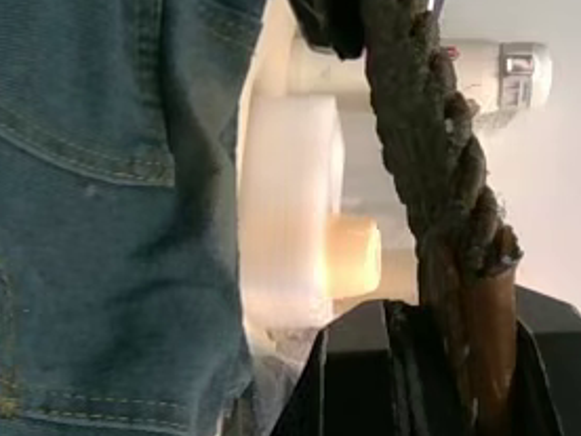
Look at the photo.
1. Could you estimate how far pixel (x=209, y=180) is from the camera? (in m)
0.336 m or so.
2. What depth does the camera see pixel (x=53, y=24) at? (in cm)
Pixel (x=53, y=24) sits about 28.6 cm away.
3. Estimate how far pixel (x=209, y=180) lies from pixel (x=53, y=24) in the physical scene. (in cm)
Just about 8.3 cm.
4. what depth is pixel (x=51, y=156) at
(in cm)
Estimated at 28.0 cm.
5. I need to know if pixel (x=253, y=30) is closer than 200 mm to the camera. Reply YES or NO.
NO
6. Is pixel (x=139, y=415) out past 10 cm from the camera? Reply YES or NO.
YES
